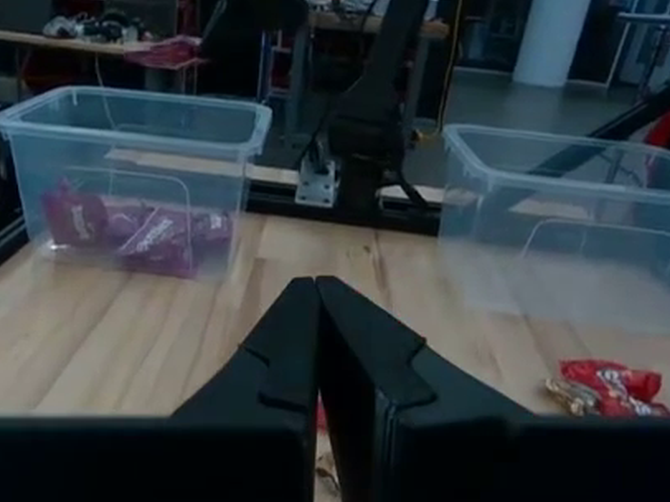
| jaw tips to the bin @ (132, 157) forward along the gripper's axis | 383 mm. |
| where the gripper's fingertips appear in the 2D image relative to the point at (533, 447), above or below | Above. |
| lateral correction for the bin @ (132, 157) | Left. |
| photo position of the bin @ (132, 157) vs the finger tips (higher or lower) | Higher. |
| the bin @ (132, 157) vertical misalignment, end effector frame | Down by 68 mm. |
